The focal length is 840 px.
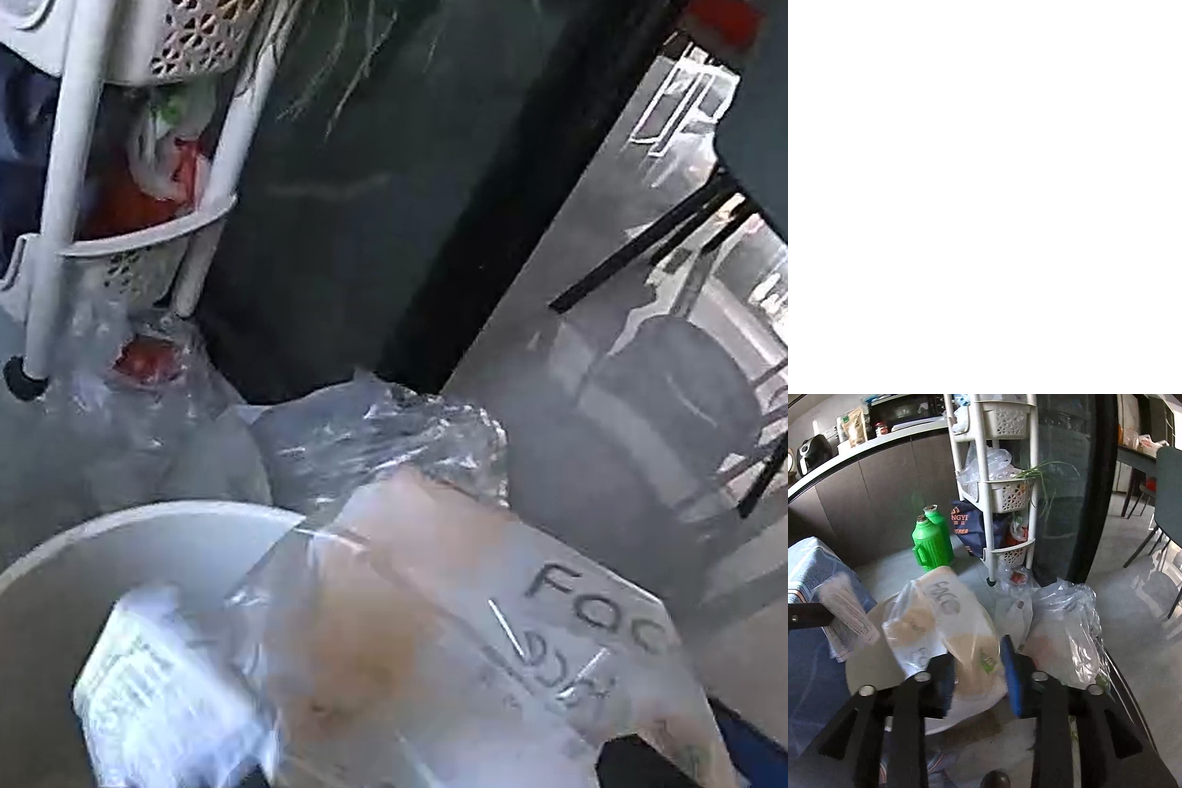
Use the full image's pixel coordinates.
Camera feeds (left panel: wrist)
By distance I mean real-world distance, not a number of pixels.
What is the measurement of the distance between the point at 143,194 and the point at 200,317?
192 mm

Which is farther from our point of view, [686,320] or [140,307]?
[686,320]

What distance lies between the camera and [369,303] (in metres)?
0.80

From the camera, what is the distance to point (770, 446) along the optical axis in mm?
1575

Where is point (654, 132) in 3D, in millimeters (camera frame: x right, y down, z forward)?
(914, -922, 2703)

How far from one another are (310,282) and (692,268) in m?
1.45

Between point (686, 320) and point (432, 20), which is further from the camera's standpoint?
point (686, 320)

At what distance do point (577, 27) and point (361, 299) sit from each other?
347mm

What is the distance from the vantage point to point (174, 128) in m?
0.80

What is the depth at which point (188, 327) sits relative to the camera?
2.979 feet

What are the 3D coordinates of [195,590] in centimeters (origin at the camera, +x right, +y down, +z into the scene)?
(-6.7, 6.6, 27.1)

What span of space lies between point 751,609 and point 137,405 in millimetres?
942

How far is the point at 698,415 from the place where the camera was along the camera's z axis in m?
1.48

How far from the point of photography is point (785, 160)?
1.10 meters

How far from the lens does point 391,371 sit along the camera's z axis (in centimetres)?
81.4

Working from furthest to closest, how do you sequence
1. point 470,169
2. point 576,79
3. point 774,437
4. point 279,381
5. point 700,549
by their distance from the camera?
point 774,437 > point 700,549 > point 279,381 > point 470,169 > point 576,79

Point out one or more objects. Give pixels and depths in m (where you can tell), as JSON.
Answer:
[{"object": "folded white printed paper", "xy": [157, 692]}, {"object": "white basket rack", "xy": [116, 38], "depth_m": 0.579}]

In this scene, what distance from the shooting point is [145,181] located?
80.5cm
